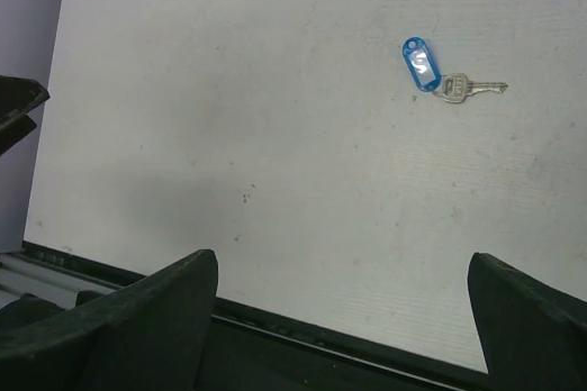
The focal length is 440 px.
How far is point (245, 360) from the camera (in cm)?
45.0
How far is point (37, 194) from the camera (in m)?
0.61
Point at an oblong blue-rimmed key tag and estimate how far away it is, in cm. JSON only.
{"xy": [422, 64], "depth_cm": 39.1}
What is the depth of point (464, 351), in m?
0.36
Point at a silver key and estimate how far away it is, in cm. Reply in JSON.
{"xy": [454, 89], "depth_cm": 38.1}
